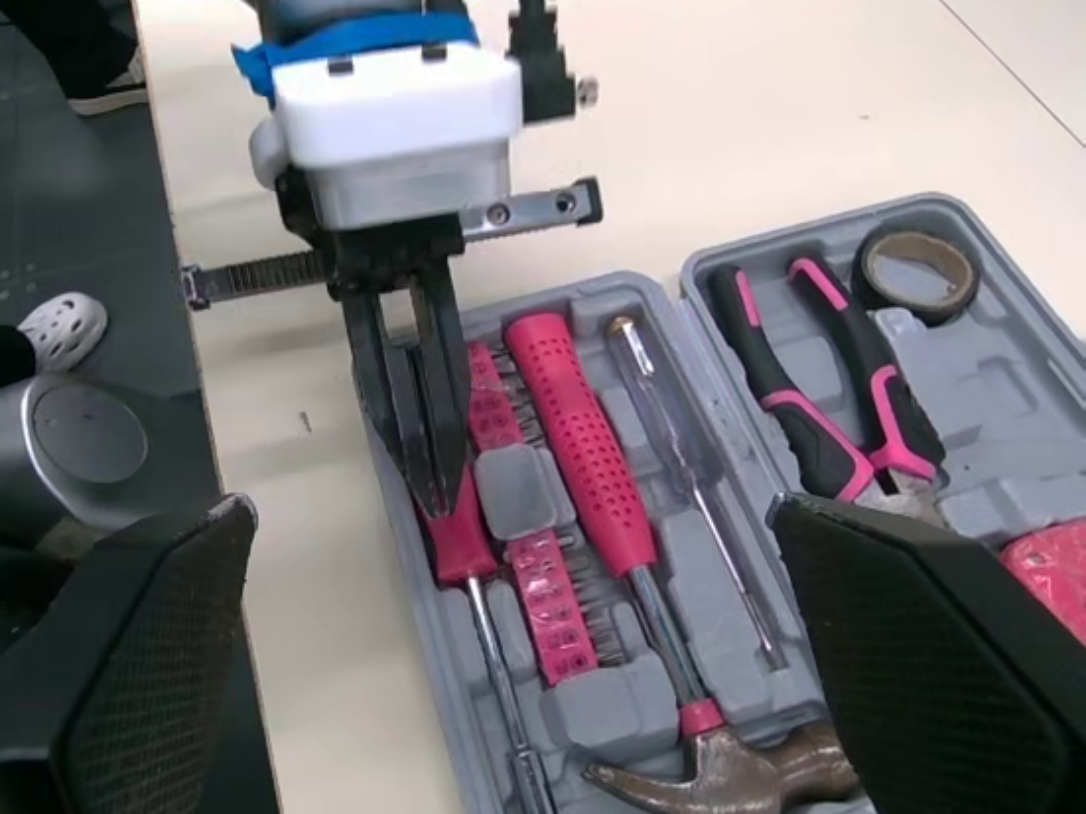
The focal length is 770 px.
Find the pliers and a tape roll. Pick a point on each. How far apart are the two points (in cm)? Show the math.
Pliers: at (891, 477), depth ~ 25.0 cm
Tape roll: at (913, 271), depth ~ 29.2 cm
Gap in the image plane ~ 8.4 cm
Depth gap = 29.2 - 25.0 = 4.2 cm
Distance = sqrt(gap in the image plane**2 + depth gap**2) = sqrt(8.4**2 + 4.2**2) = 9.4 cm
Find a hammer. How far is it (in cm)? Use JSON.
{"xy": [742, 787], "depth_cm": 20.8}
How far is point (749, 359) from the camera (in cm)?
27.1
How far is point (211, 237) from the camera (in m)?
0.338
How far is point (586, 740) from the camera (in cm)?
21.7
